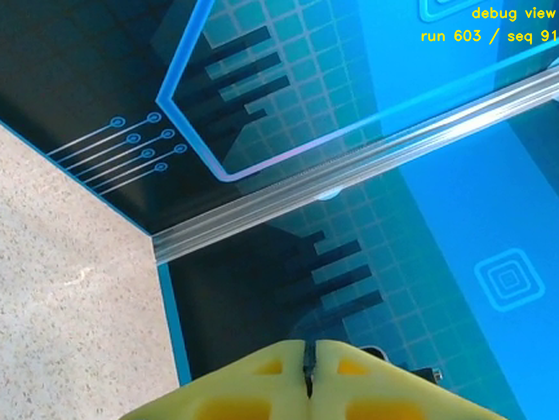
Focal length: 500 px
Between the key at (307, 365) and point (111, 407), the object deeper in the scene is point (111, 407).
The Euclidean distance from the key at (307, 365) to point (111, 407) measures 51.1 cm.
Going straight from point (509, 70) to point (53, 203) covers 66.7 cm.
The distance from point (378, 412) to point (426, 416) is 0.7 cm.
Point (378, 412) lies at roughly 7.1 cm from the camera.
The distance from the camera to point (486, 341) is 67.4 cm.
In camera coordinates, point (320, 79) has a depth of 66.2 cm.
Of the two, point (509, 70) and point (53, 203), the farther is point (509, 70).
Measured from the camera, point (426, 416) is 6.7 cm away.
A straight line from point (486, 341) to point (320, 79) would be 41.8 cm long.
